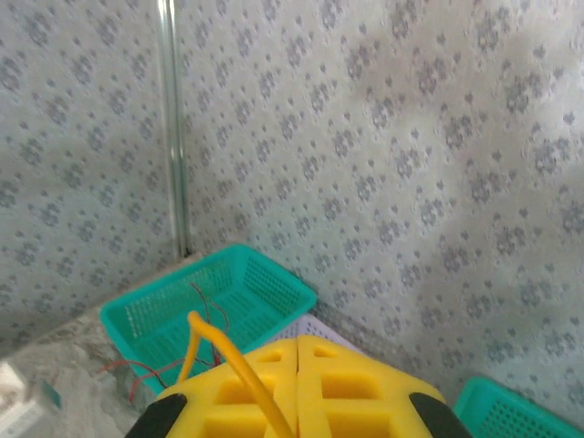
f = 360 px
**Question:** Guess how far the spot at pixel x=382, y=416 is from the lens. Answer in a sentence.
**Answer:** In this image, the depth of the spot at pixel x=382, y=416 is roughly 5.8 cm.

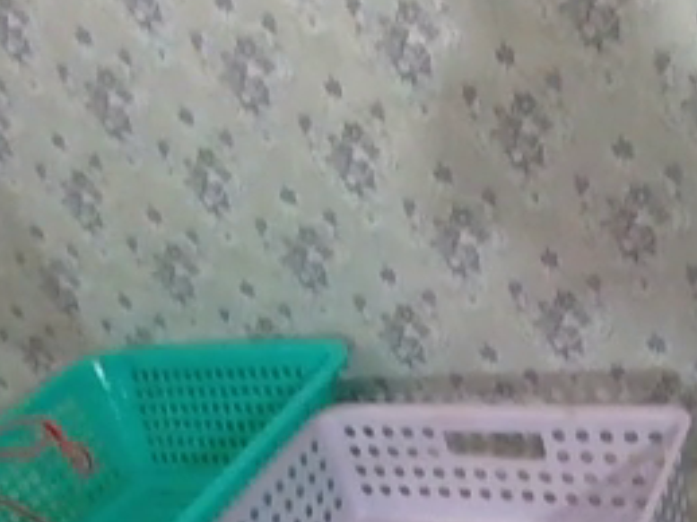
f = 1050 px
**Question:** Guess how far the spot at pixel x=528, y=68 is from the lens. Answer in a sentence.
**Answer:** In this image, the depth of the spot at pixel x=528, y=68 is roughly 62.1 cm.

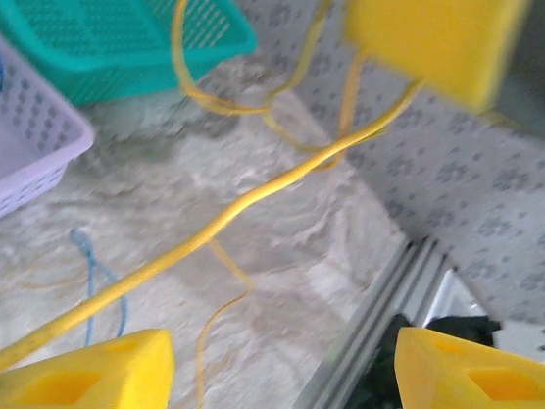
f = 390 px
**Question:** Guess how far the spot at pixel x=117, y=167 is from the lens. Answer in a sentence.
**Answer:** In this image, the depth of the spot at pixel x=117, y=167 is roughly 39.4 cm.

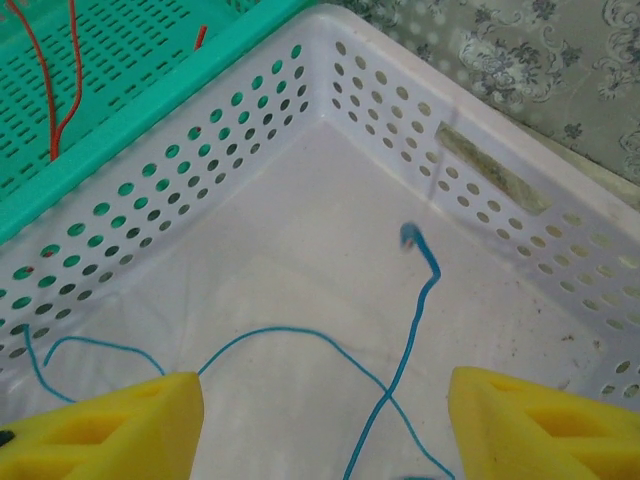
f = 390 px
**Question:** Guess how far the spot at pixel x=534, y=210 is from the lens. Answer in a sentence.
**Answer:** In this image, the depth of the spot at pixel x=534, y=210 is roughly 19.7 cm.

